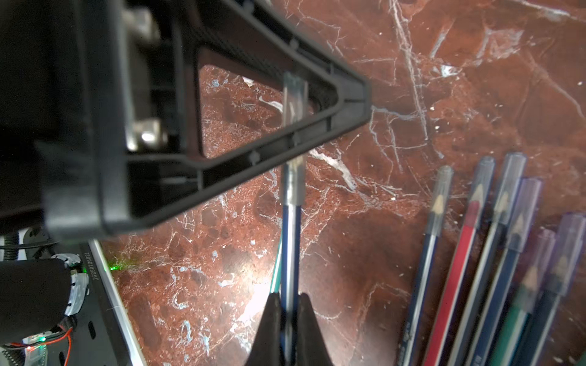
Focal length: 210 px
does the spot at pixel (x=451, y=48) exceed 100mm in distance from the camera

yes

Compute the depth of the spot at pixel (x=76, y=296) in camera coordinates. I need it in mm.

The depth is 195mm.

closer to camera: the spot at pixel (x=457, y=273) or the spot at pixel (x=259, y=114)?

Should be the spot at pixel (x=457, y=273).

am i right that the spot at pixel (x=435, y=100) is further from camera than the spot at pixel (x=441, y=264)

yes

The spot at pixel (x=201, y=306) is how far from the camera? I need it in mm.

Depth: 177mm.

Find the distance between the spot at pixel (x=201, y=306) and the spot at pixel (x=259, y=114). I need it in mm.

Close to 171mm.

